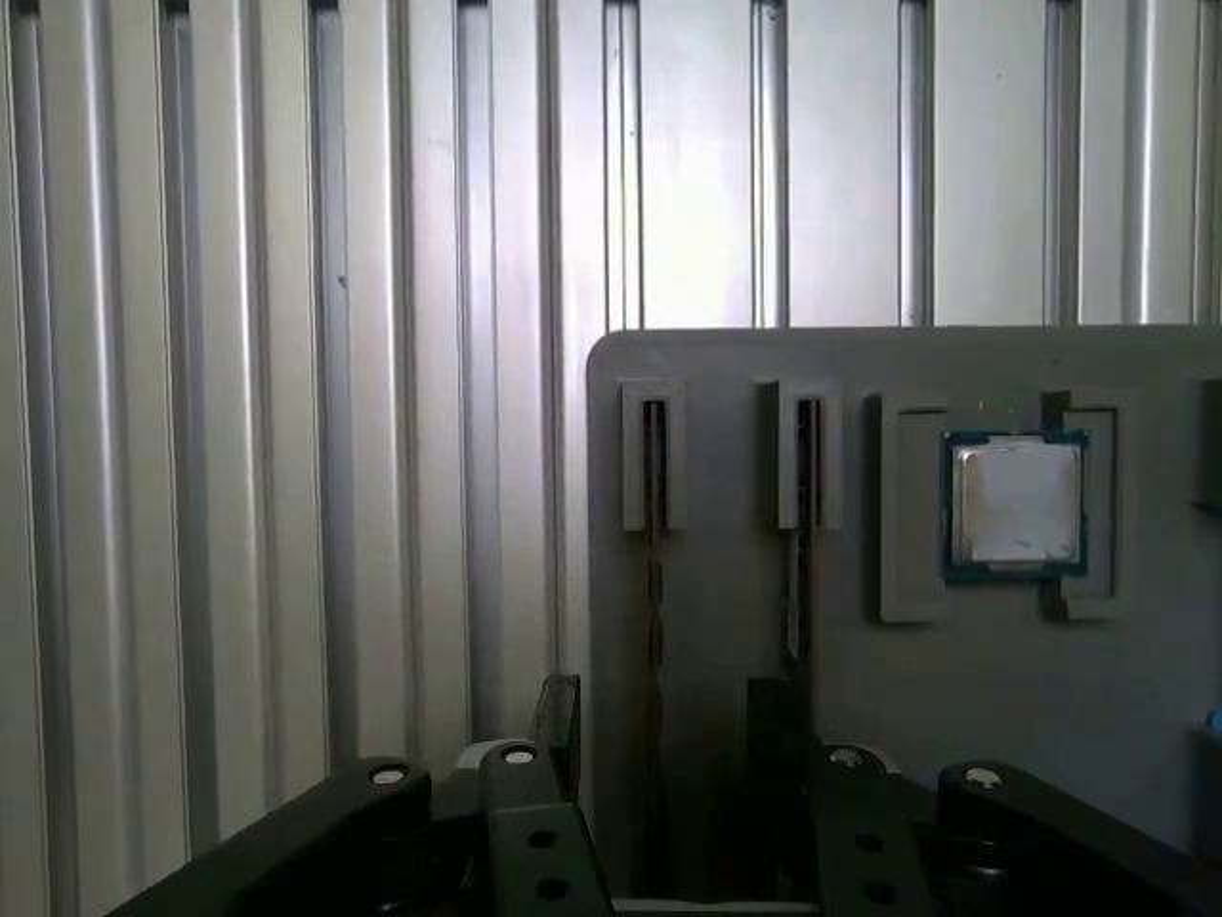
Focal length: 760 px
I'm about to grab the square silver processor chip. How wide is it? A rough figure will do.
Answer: roughly 3cm
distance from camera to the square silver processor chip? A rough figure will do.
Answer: roughly 18cm
